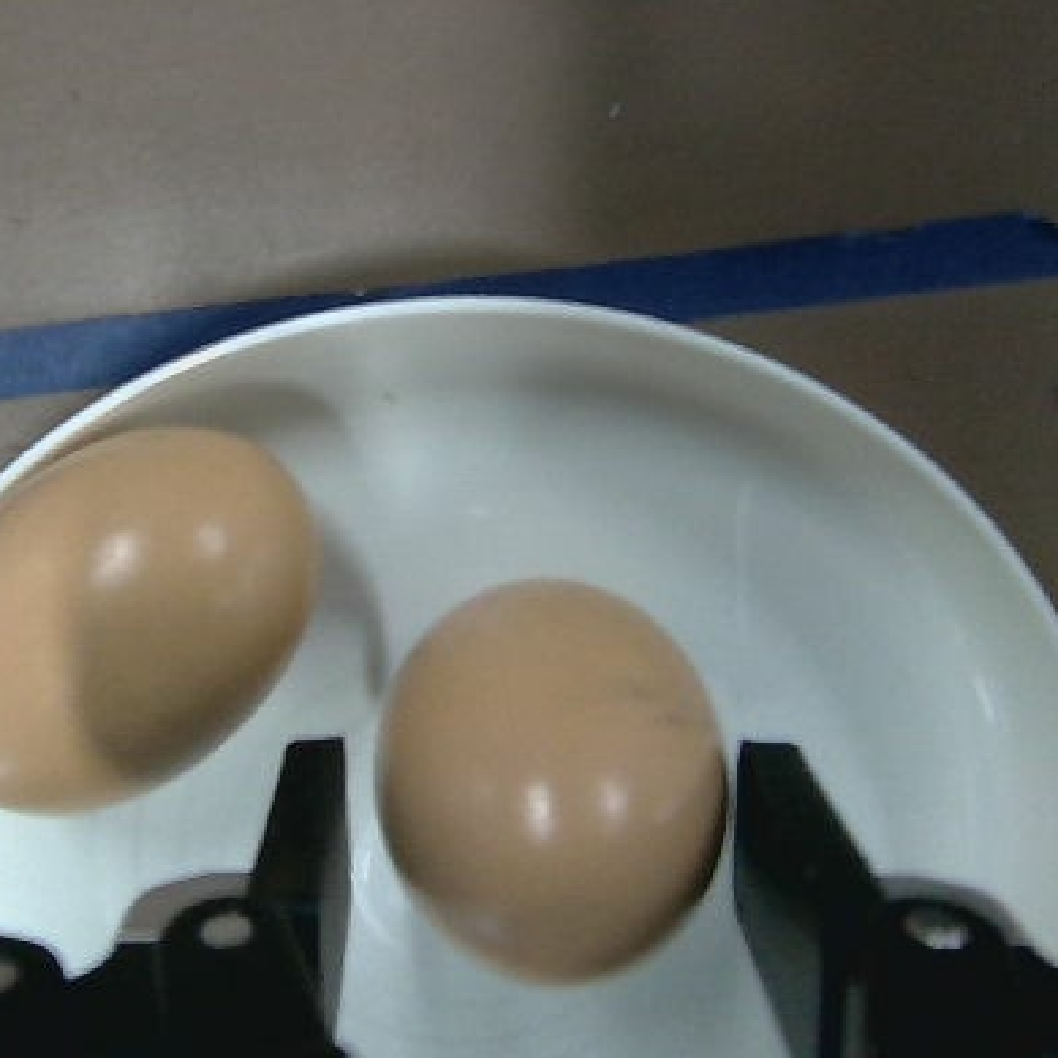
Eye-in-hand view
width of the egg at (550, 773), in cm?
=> roughly 4.0 cm
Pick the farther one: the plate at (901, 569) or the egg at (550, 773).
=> the plate
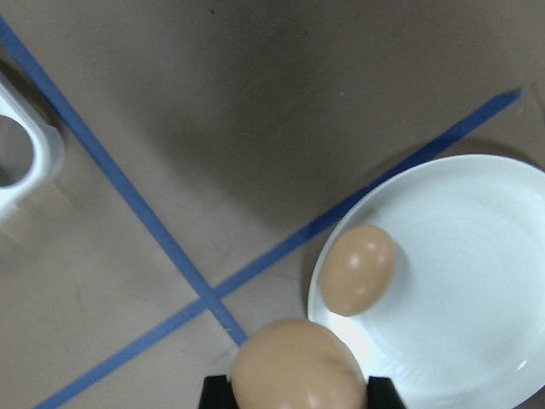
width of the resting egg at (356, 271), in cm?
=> roughly 4.3 cm
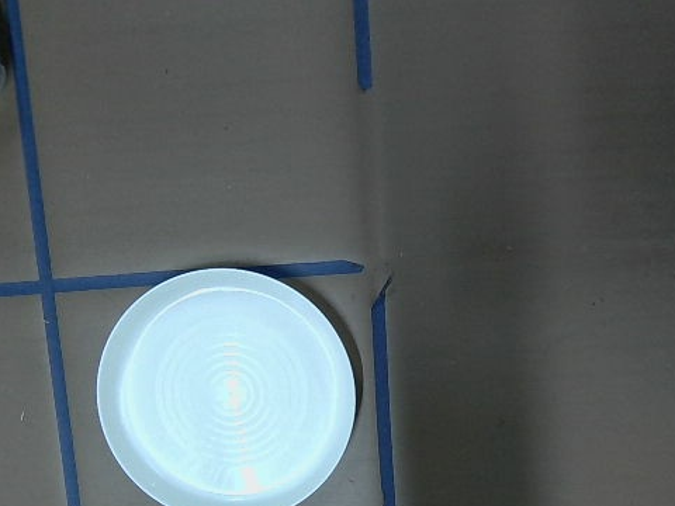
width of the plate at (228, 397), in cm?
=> roughly 18.7 cm
